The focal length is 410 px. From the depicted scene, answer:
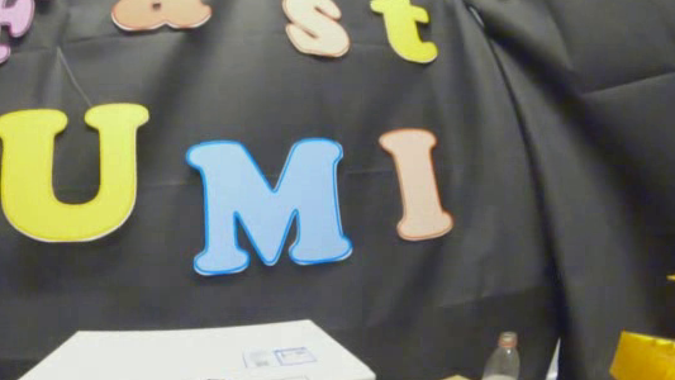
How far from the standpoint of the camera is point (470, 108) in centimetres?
118.7

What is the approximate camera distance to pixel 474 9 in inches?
51.57

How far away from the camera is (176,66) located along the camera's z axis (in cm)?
84.3

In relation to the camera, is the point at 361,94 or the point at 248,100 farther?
the point at 361,94

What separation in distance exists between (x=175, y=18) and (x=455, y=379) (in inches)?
48.30

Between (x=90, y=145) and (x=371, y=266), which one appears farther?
(x=371, y=266)

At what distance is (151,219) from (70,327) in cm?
30.2

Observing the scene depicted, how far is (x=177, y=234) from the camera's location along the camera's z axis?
753 millimetres

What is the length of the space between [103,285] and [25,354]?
0.238 meters

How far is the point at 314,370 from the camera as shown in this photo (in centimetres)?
43.2

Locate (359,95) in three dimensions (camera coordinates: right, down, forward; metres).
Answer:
(0.066, -0.273, 1.029)

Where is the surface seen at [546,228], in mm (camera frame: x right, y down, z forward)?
(621, 113, 1063)

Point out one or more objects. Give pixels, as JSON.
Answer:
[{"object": "white box", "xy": [200, 373]}]

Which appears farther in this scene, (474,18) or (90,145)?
(474,18)

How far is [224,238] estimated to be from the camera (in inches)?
31.14

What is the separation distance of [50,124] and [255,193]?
47.5 cm

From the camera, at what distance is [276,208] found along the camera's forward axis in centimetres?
85.4

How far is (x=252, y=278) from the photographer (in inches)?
31.76
